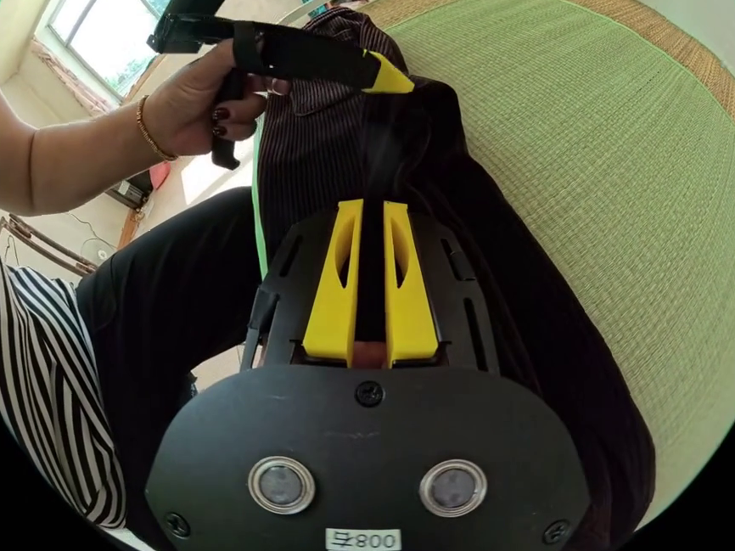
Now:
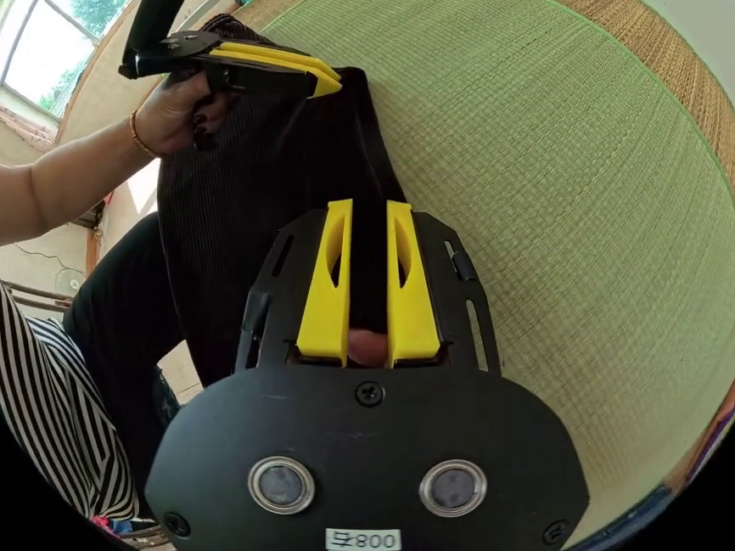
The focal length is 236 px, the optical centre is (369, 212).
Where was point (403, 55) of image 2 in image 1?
[560, 71]
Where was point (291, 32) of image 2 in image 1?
[423, 34]
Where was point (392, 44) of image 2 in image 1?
[545, 60]
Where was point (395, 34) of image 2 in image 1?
[545, 52]
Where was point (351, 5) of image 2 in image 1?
[486, 21]
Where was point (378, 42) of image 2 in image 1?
[531, 56]
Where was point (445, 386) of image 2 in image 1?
on the gripper
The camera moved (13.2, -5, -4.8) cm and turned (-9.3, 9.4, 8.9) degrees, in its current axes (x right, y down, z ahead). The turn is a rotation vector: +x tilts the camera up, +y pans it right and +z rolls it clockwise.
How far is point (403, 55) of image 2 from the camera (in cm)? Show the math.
Same point in image 1: (560, 71)
Lens distortion: too large to triangulate
Depth ≈ 25.7 cm
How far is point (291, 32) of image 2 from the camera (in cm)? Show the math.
Same point in image 1: (423, 34)
Lens distortion: too large to triangulate
Depth ≈ 35.0 cm
